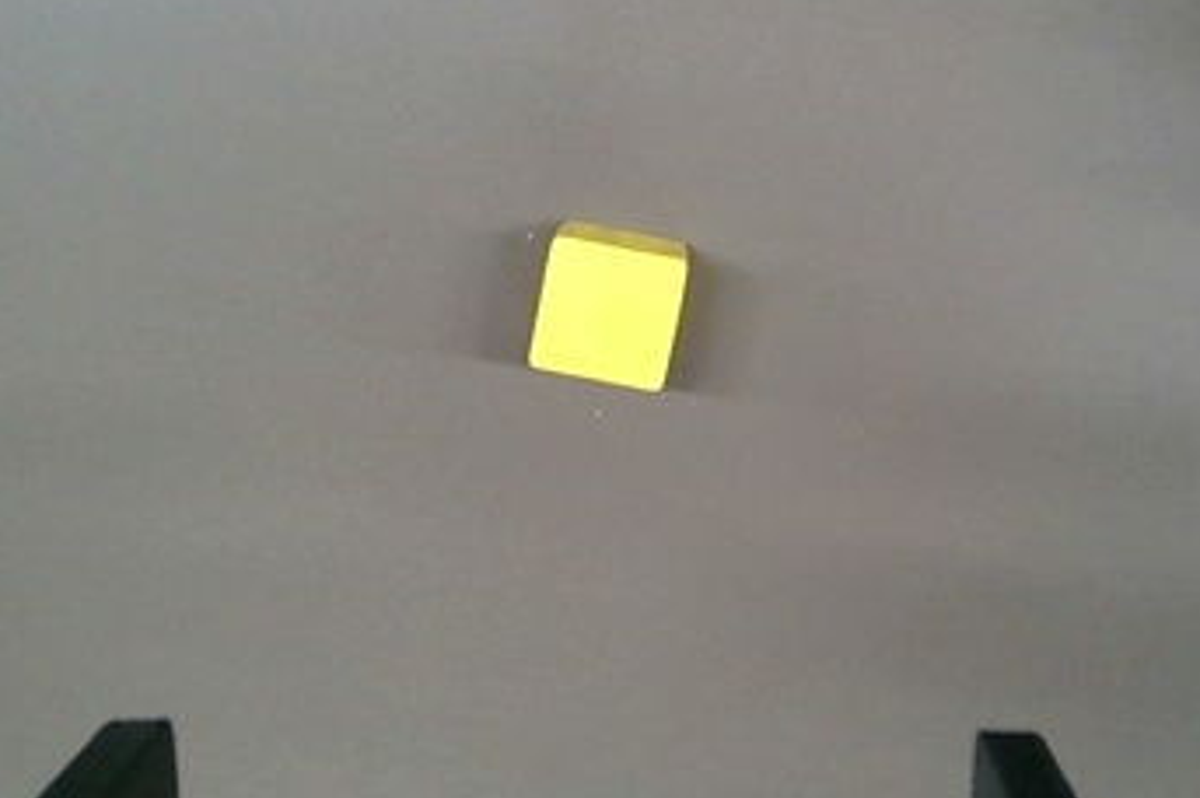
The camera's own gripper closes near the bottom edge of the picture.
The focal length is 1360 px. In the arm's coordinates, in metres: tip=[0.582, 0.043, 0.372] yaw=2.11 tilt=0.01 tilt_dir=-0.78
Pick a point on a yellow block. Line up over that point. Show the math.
Yellow block: pixel (610, 302)
Where the gripper would land: (650, 329)
Error right in the picture ≈ -0.014 m
Error up in the picture ≈ 0.010 m
Picture right, in the arm's axes = (cos(yaw), sin(yaw)) = (cos(2.11), sin(2.11)) = (-0.513, 0.858)
Picture up, in the arm's axes = (-sin(yaw), cos(yaw)) = (-0.858, -0.513)
Move = error right × picture right + error up × picture up = -0.014 × (-0.513, 0.858) + 0.010 × (-0.858, -0.513) = (-0.001, -0.017) m
New position = tip + move = (0.582, 0.043) + (-0.001, -0.017) = (0.581, 0.026) m
Length of the move = √((-0.001)² + (-0.017)²) = 0.017 m
Lined up before the move (within 0.02 m)? 0.017 < 0.02, so yes
